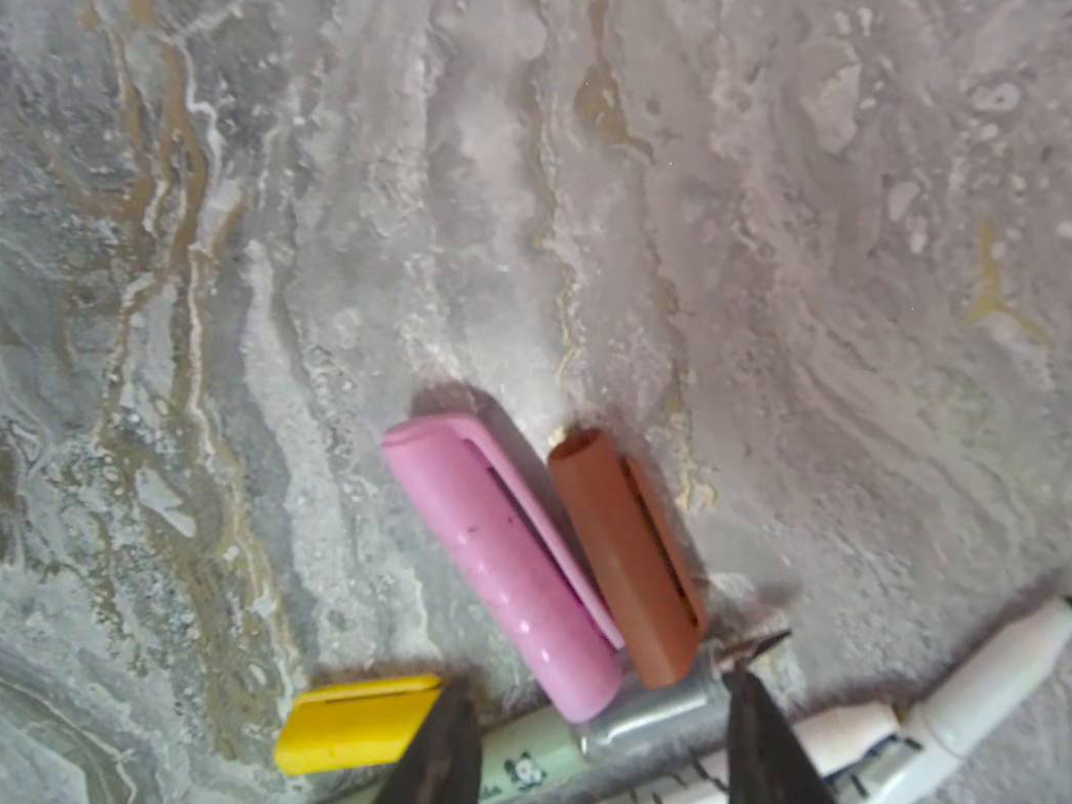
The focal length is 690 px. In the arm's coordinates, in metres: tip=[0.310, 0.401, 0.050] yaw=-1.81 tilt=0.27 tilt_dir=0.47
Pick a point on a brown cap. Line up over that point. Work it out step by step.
Brown cap: pixel (636, 560)
Where the gripper would land: (616, 597)
Gap right in the picture ~ 0.003 m
Gap up in the picture ~ 0.007 m
Picture right, in the arm's axes = (cos(yaw), sin(yaw)) = (cos(-1.81), sin(-1.81)) = (-0.237, -0.972)
Picture up, in the arm's axes = (-sin(yaw), cos(yaw)) = (0.972, -0.237)
Move = gap right * picture right + gap up * picture up = 0.003 * (-0.237, -0.972) + 0.007 * (0.972, -0.237) = (0.006, -0.005) m
Target = tip + move = (0.310, 0.401) + (0.006, -0.005) = (0.316, 0.396) m
Length of the move = sqrt(0.006**2 + (-0.005)**2) = 0.008 m
Lined up before moving (within 0.02 m)? 0.008 < 0.02, so yes
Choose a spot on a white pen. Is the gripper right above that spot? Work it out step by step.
White pen: pixel (904, 770)
Where the gripper would land: (616, 597)
Gap right in the picture ~ 0.050 m
Gap up in the picture ~ -0.026 m
Picture right, in the arm's axes = (cos(yaw), sin(yaw)) = (cos(-1.81), sin(-1.81)) = (-0.237, -0.972)
Picture up, in the arm's axes = (-sin(yaw), cos(yaw)) = (0.972, -0.237)
Move = gap right * picture right + gap up * picture up = 0.050 * (-0.237, -0.972) + (-0.026) * (0.972, -0.237) = (-0.037, -0.042) m
Target = tip + move = (0.310, 0.401) + (-0.037, -0.042) = (0.273, 0.359) m
Length of the move = sqrt((-0.037)**2 + (-0.042)**2) = 0.056 m
Lined up (within 0.02 m)? 0.056 >= 0.02, so no
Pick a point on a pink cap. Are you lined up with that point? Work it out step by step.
Pink cap: pixel (450, 466)
Where the gripper would land: (616, 597)
Gap right in the picture ~ -0.028 m
Gap up in the picture ~ 0.022 m
Picture right, in the arm's axes = (cos(yaw), sin(yaw)) = (cos(-1.81), sin(-1.81)) = (-0.237, -0.972)
Picture up, in the arm's axes = (-sin(yaw), cos(yaw)) = (0.972, -0.237)
Move = gap right * picture right + gap up * picture up = -0.028 * (-0.237, -0.972) + 0.022 * (0.972, -0.237) = (0.028, 0.022) m
Target = tip + move = (0.310, 0.401) + (0.028, 0.022) = (0.338, 0.423) m
Length of the move = sqrt(0.028**2 + 0.022**2) = 0.036 m
Lined up (within 0.02 m)? 0.036 >= 0.02, so no
